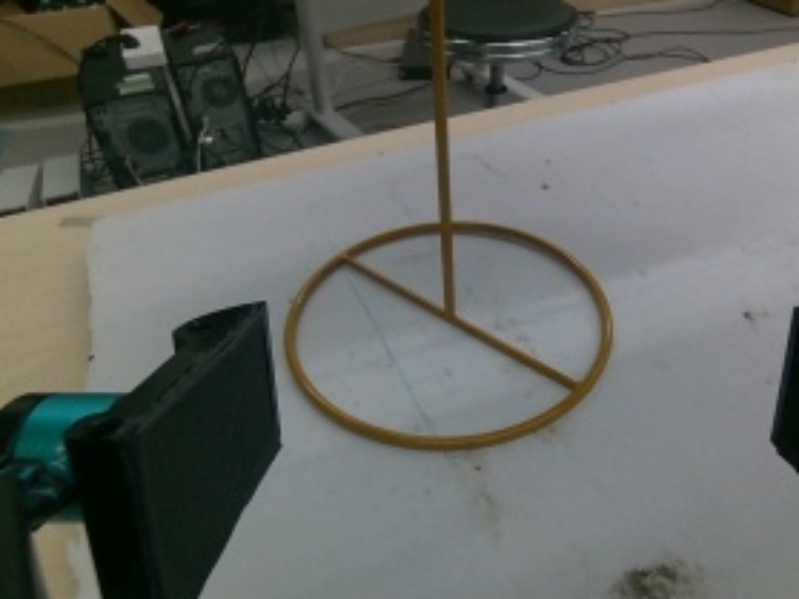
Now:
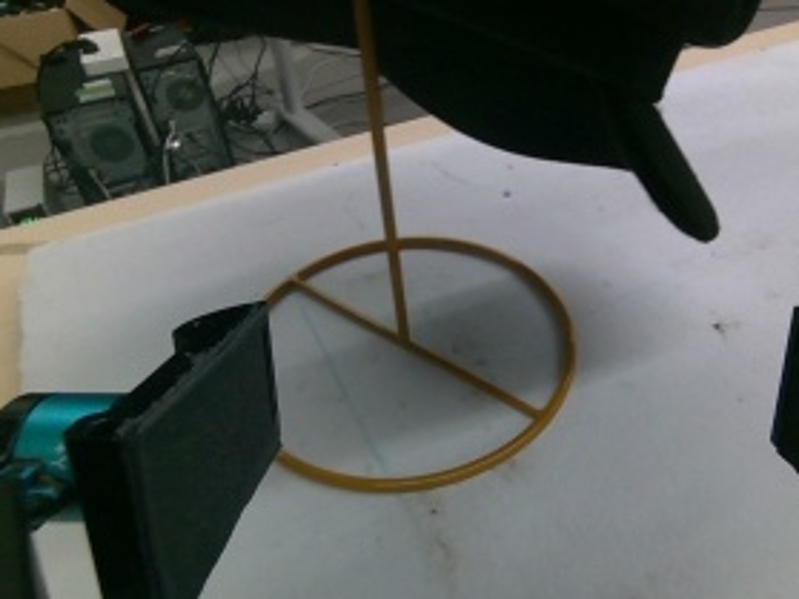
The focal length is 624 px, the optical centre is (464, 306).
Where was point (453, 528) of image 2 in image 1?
[497, 484]
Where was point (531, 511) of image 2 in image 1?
[570, 472]
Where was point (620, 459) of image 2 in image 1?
[653, 430]
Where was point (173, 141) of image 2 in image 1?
[206, 136]
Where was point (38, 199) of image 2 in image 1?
[74, 186]
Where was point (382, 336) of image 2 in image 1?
[429, 311]
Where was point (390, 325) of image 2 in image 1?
[437, 301]
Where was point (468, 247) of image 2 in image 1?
[509, 234]
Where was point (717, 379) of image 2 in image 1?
[746, 362]
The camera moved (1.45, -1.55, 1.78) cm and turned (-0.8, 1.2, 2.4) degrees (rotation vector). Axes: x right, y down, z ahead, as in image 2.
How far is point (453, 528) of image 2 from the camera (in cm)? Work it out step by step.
Match in image 1: (497, 484)
Lens distortion: small
Corrected for the turn = (497, 484) rotated by (0.8, -1.2, -2.4) degrees = (491, 473)
Disparity in y = 473 - 528 = -55 px
Pixels from centre = 473 - 306 = 167 px
Depth = (focal length · move down - pixels from centre · move ahead) / disparity = (624 · (-1.55) - 167 · 1.78) / (-55) = (-967.2 - 297.26) / (-55) = -1264.46 / (-55) = 23.0 cm
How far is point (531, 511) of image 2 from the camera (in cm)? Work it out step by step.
Match in image 1: (570, 472)
Lens distortion: small
Corrected for the turn = (570, 472) rotated by (0.8, -1.2, -2.4) degrees = (563, 458)
Disparity in y = 458 - 511 = -53 px
Pixels from centre = 458 - 306 = 152 px
Depth = (focal length · move down - pixels from centre · move ahead) / disparity = (624 · (-1.55) - 152 · 1.78) / (-53) = (-967.2 - 270.56) / (-53) = -1237.76 / (-53) = 23.4 cm
